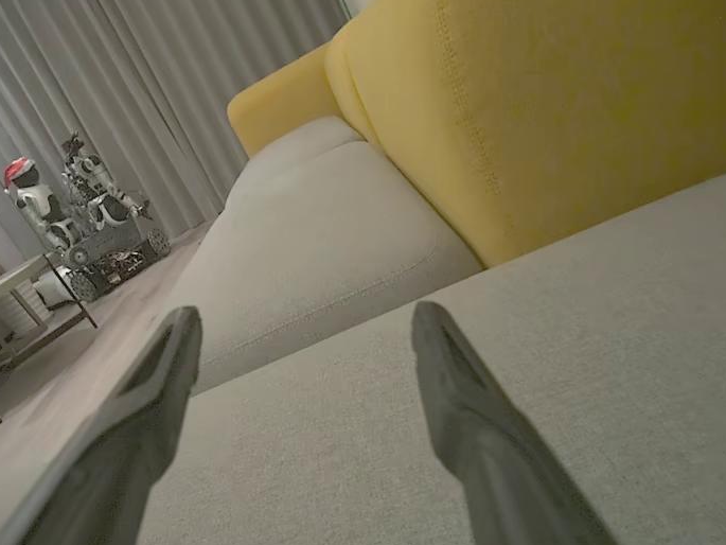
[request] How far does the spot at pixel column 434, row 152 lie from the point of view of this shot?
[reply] approximately 0.71 m
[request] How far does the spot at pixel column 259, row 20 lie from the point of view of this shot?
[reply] approximately 3.45 m
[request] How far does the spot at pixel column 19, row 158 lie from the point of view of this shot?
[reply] approximately 3.55 m
